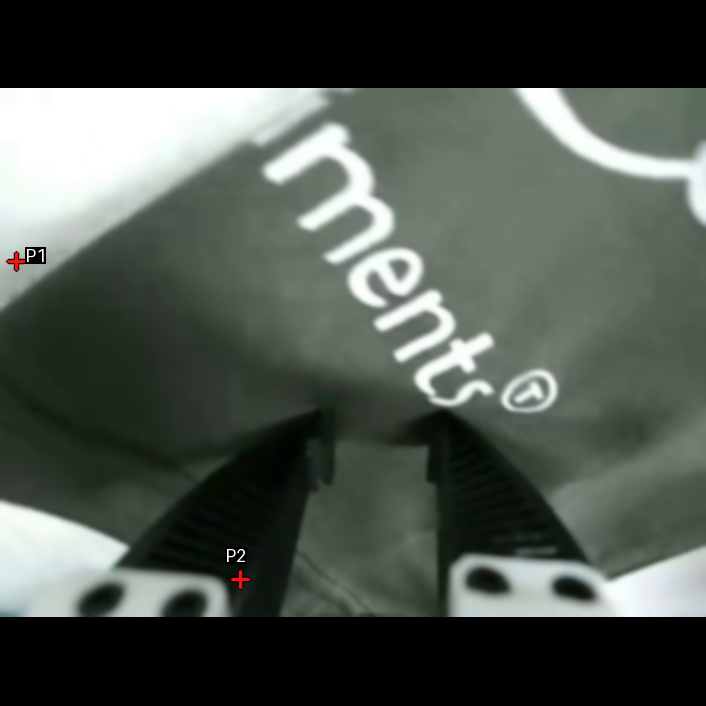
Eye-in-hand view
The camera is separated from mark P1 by 85 millimeters.
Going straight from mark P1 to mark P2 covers 65 millimeters.
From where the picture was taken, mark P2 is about 80 millimeters away.
